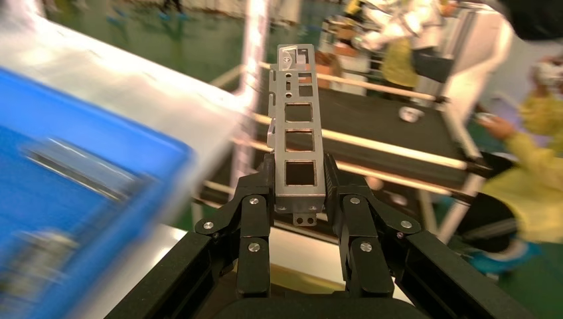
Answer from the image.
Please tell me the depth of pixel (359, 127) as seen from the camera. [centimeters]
126cm.
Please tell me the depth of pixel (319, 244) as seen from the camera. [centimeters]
69cm.
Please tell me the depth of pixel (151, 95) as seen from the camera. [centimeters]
53cm.
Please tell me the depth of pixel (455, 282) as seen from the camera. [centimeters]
8cm.
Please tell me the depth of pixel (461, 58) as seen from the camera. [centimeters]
191cm.
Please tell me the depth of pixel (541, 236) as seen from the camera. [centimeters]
132cm.
